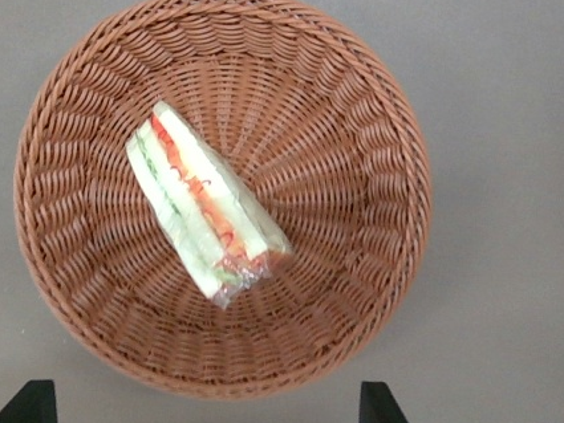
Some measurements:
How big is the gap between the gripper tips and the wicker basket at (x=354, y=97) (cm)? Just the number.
26.1

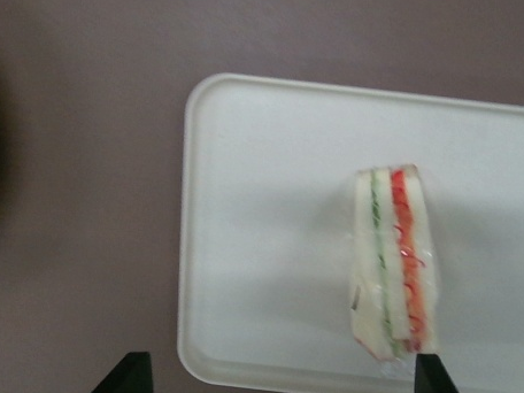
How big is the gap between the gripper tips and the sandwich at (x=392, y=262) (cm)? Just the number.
16.6

